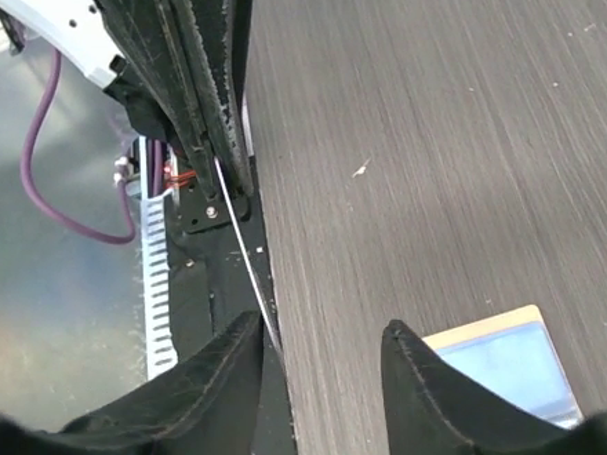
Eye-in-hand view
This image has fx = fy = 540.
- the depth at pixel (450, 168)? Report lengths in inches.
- The camera sees pixel (450, 168) at a depth of 18.6 inches.
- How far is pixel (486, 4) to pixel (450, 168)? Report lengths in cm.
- distance from pixel (486, 4) to pixel (450, 168) is roughly 18.3 centimetres
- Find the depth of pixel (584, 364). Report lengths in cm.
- Pixel (584, 364) sits 37.7 centimetres from the camera.
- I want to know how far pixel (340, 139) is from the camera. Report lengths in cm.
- The distance between the lens and pixel (340, 139) is 52.1 centimetres.
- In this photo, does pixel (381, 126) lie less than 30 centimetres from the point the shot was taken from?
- No
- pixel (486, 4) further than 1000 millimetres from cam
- No
